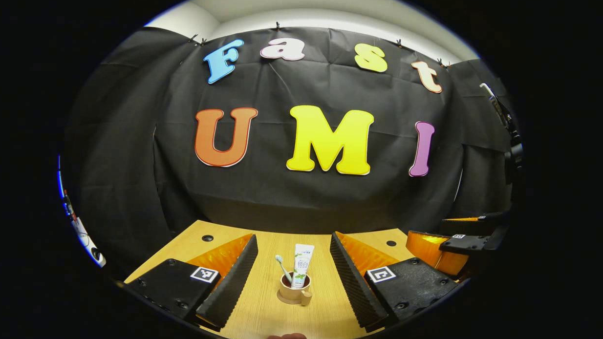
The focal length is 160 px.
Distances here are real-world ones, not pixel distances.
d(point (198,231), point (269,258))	34 centimetres
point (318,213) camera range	64 centimetres
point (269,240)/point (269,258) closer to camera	point (269,258)
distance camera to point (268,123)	60 centimetres
